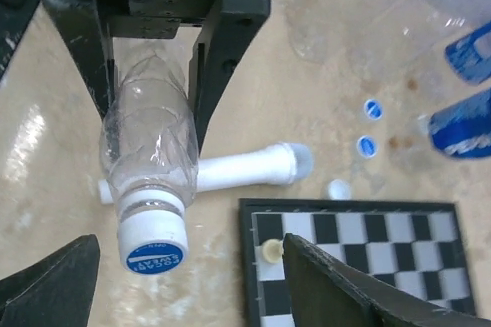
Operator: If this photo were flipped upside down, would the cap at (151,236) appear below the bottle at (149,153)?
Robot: no
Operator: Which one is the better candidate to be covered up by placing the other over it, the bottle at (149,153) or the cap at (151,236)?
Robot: the cap
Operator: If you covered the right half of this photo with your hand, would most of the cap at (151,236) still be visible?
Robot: yes
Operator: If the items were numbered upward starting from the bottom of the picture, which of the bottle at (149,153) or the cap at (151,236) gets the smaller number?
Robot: the cap
